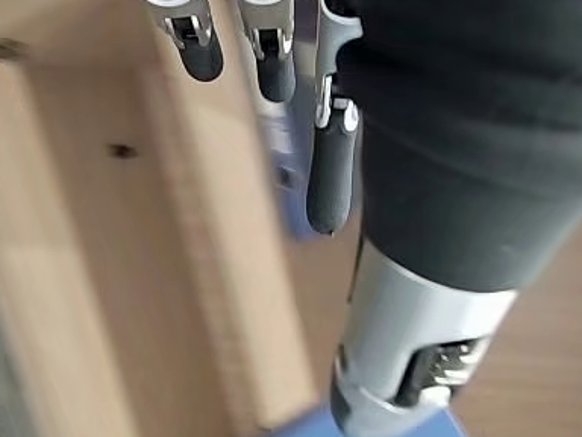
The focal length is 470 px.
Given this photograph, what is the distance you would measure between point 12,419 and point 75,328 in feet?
0.461

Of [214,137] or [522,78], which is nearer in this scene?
[522,78]

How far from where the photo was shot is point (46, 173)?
66.0cm

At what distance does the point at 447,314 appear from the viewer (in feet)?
0.220

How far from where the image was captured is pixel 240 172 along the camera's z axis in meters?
0.439

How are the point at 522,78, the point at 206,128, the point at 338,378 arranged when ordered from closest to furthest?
1. the point at 522,78
2. the point at 338,378
3. the point at 206,128

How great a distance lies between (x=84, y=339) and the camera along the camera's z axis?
27.13 inches

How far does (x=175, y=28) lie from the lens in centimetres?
14.8

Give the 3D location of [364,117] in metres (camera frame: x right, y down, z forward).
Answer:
(0.010, -0.014, 0.063)

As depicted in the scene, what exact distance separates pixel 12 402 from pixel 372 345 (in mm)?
742

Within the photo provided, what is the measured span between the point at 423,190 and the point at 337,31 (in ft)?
0.302

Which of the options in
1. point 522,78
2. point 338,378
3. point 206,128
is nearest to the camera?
point 522,78

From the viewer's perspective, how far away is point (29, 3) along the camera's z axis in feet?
1.500

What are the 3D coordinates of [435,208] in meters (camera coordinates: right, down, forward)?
(0.019, -0.001, 0.060)

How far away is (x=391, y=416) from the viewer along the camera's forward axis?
8.5 cm

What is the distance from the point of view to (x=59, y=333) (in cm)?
66.3

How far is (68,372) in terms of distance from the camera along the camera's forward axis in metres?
0.669

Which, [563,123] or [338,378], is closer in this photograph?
[563,123]

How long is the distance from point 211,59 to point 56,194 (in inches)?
23.03

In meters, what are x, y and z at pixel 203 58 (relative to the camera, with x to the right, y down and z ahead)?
(-0.030, -0.056, 0.165)

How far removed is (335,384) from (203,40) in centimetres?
11.9
